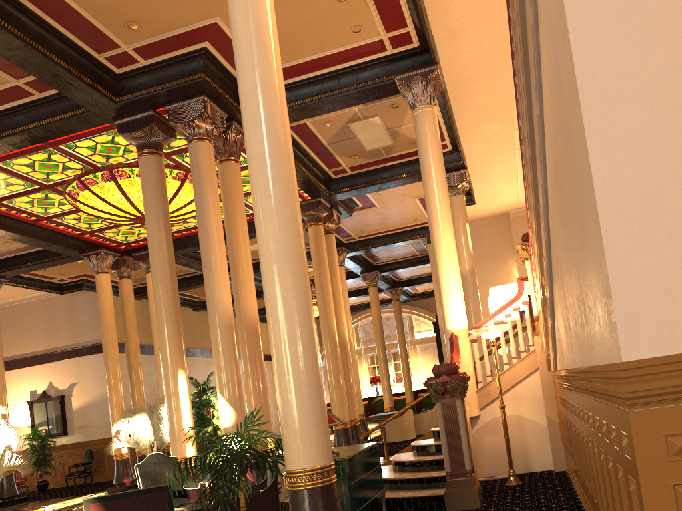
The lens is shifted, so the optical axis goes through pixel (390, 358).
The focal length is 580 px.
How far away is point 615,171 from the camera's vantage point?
7.89 feet

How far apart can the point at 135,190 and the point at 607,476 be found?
33.7 feet

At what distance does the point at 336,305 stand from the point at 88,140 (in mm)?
6036

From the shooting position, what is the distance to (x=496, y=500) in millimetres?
6480

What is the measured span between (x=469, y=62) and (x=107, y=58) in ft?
17.1

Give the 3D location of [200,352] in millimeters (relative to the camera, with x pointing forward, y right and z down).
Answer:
(23549, -7560, -228)

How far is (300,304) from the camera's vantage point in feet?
13.8

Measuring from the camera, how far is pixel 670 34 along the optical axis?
2.37 meters

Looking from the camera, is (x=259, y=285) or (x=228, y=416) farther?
(x=259, y=285)

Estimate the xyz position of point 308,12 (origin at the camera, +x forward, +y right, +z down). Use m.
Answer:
(7.20, -1.04, -4.30)

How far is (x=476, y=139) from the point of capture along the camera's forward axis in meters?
12.0

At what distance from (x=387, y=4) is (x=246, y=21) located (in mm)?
3682

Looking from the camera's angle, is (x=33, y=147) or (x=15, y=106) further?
(x=33, y=147)

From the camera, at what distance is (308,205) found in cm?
1280

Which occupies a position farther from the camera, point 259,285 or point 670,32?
point 259,285

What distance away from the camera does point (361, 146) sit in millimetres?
11224

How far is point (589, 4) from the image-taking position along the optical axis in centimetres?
245

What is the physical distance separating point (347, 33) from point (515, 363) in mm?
5012

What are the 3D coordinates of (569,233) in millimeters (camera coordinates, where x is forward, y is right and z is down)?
(3561, 1112, -772)

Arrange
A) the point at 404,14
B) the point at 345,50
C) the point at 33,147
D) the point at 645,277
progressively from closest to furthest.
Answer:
the point at 645,277 → the point at 404,14 → the point at 345,50 → the point at 33,147

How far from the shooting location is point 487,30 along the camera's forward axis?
327 inches

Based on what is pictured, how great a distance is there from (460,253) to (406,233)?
17.6 ft

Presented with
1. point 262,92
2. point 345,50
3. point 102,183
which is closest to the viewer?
point 262,92
